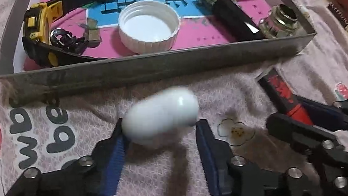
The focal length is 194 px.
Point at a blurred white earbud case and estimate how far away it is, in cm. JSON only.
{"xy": [161, 119], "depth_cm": 10.4}
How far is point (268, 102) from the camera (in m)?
0.163
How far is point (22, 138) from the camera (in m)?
0.108
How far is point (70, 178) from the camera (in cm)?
6.5
